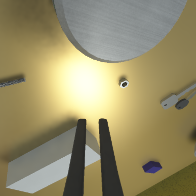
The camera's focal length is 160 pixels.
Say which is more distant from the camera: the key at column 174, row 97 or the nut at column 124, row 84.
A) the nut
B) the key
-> B)
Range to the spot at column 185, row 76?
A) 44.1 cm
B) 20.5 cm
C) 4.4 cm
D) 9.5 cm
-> B)
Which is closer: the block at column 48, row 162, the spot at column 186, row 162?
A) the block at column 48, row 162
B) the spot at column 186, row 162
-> A)
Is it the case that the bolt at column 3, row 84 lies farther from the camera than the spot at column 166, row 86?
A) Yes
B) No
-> B)
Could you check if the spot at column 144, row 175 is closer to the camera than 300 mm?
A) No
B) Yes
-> A)
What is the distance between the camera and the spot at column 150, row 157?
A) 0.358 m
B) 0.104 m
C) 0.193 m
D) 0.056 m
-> A)
